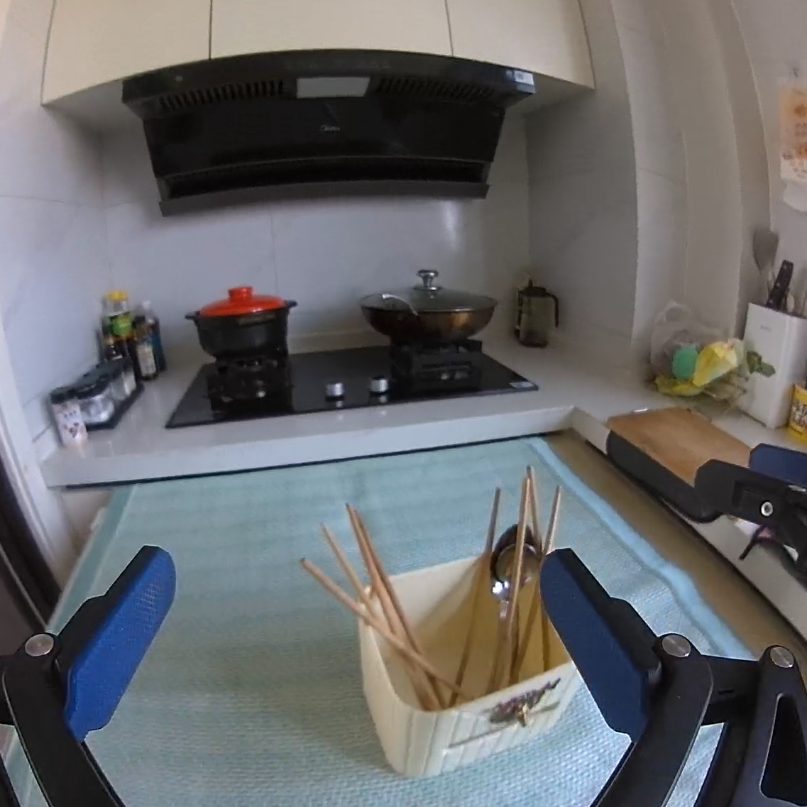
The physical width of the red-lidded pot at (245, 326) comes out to 20.0 centimetres.
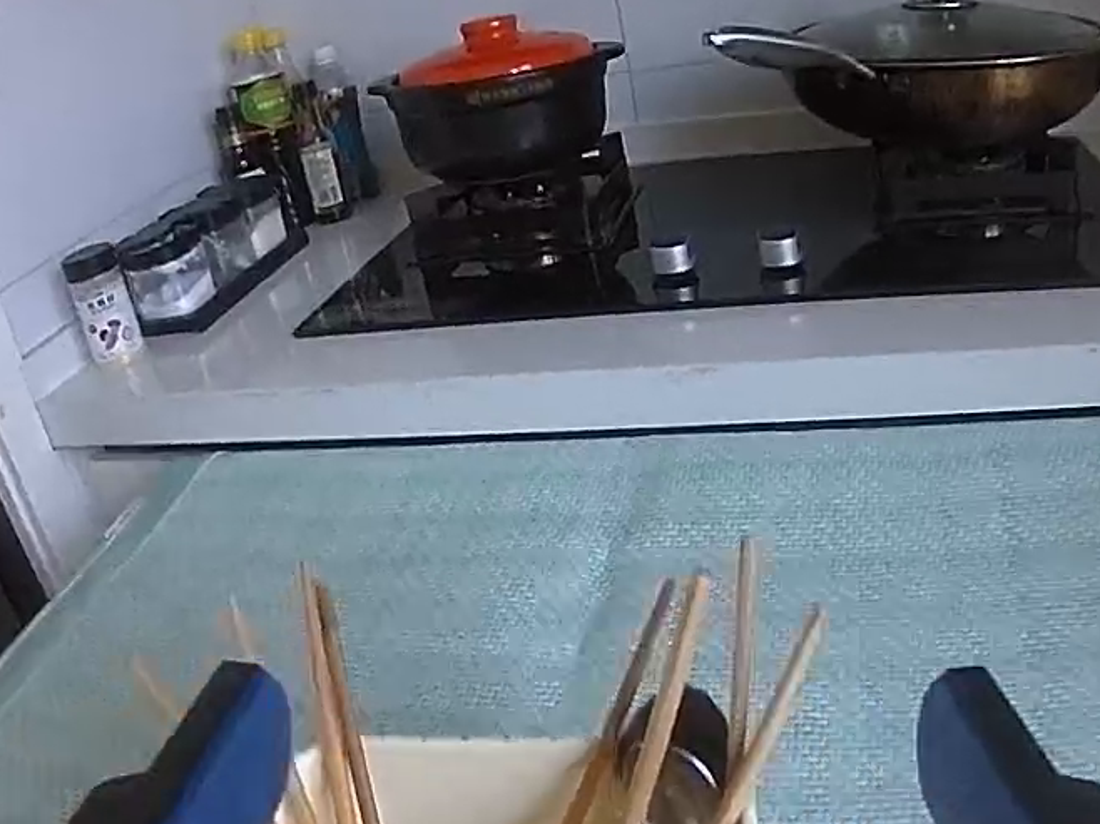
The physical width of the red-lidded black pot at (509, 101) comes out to 21.2 centimetres.
